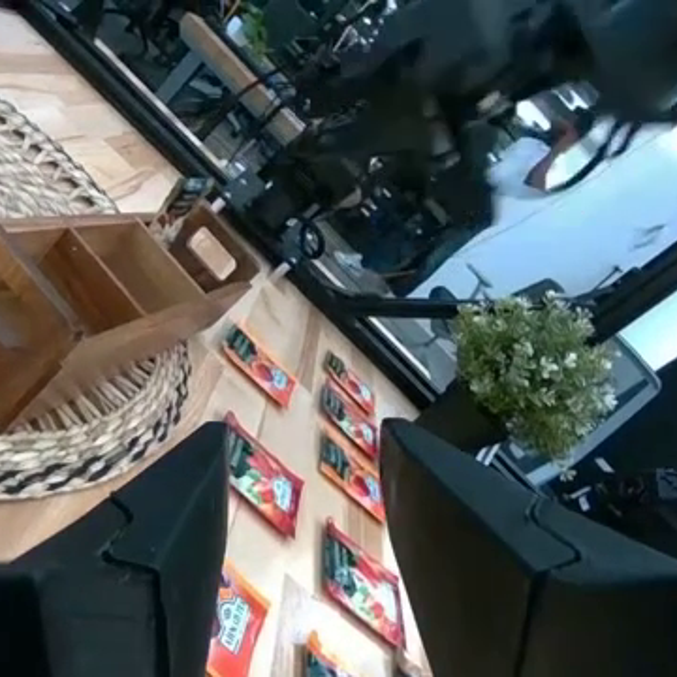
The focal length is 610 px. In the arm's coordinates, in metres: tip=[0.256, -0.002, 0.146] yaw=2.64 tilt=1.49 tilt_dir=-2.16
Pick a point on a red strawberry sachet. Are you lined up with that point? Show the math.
Red strawberry sachet: at (269, 486)
Spot straight below the gripper: left of the image
Gap right in the image ≈ 0.137 m
Gap up in the image ≈ 0.224 m
Image right, in the arm's axes = (cos(yaw), sin(yaw)) = (cos(2.64), sin(2.64)) = (-0.877, 0.481)
Image up, in the arm's axes = (-sin(yaw), cos(yaw)) = (-0.481, -0.877)
Move = gap right * image right + gap up * image up = 0.137 * (-0.877, 0.481) + 0.224 * (-0.481, -0.877) = (-0.228, -0.131) m
Goal = tip + move = (0.256, -0.002) + (-0.228, -0.131) = (0.028, -0.133) m
Length of the move = sqrt((-0.228)^2 + (-0.131)^2) = 0.263 m
Lined up (within 0.02 m)? 0.263 >= 0.02, so no
